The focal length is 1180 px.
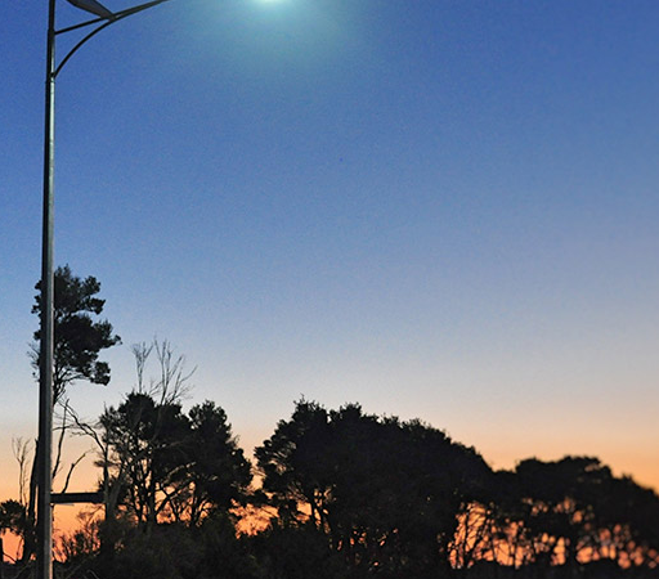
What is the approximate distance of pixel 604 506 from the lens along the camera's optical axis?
32015mm

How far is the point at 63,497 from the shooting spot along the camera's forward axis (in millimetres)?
19968

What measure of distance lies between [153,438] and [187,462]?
7.39 metres

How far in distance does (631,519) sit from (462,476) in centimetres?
2074

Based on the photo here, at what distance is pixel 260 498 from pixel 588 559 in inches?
635

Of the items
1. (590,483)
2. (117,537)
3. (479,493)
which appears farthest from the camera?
(479,493)

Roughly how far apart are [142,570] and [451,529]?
19293mm

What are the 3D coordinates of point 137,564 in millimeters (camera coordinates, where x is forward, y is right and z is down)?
(26070, -4216, 6034)

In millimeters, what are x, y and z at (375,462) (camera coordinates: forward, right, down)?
(41705, 1619, 6118)

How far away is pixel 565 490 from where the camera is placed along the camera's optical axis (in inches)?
1594

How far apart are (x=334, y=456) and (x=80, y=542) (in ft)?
55.0

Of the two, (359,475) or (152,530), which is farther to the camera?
(359,475)

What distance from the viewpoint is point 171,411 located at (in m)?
37.3

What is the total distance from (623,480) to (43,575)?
14333 millimetres

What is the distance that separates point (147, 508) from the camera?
3577 cm

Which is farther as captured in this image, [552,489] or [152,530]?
[552,489]

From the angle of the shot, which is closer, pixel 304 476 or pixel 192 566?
pixel 192 566

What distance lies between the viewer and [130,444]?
3310cm

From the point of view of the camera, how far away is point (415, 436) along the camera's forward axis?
44378 millimetres

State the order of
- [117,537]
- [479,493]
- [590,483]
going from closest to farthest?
[117,537] < [590,483] < [479,493]

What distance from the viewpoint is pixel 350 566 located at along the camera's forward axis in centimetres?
3749

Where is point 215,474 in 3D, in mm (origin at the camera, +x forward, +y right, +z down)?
(44167, -4232, 6884)

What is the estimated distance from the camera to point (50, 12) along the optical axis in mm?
21553
